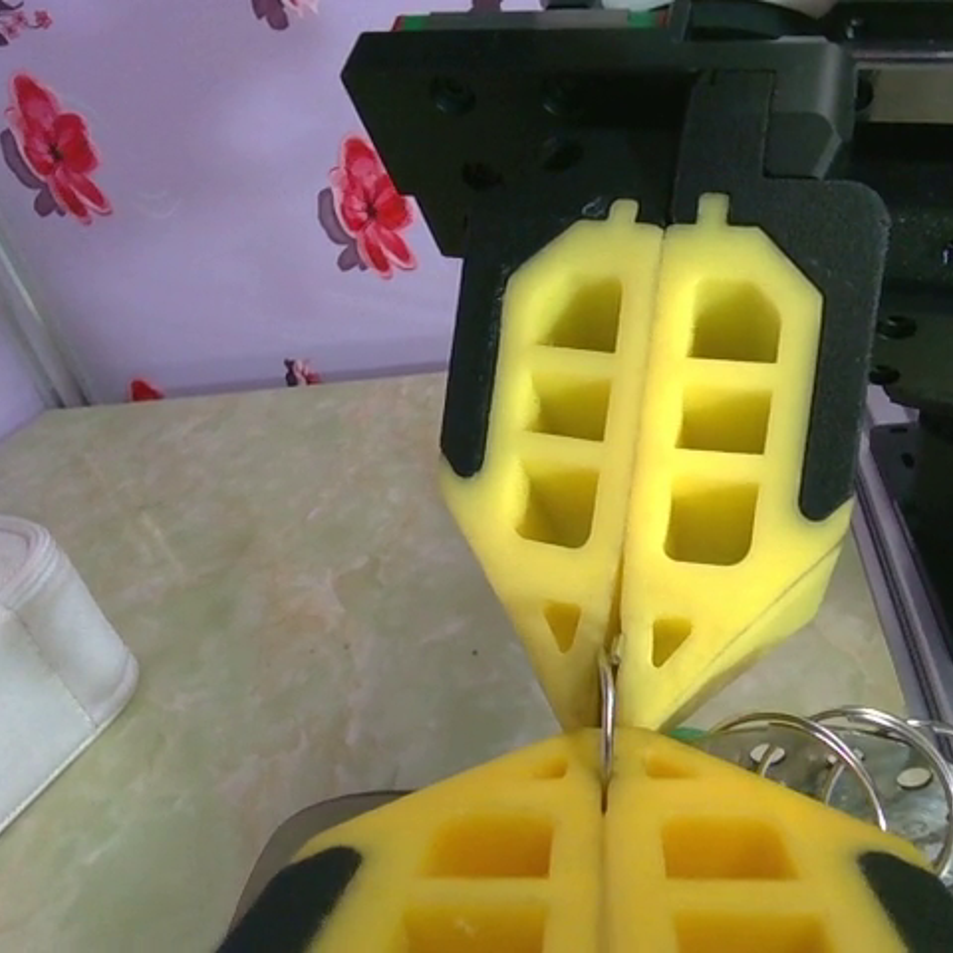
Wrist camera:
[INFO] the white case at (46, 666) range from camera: 35 cm
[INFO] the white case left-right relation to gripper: left
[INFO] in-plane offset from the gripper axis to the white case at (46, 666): left 25 cm, down 17 cm
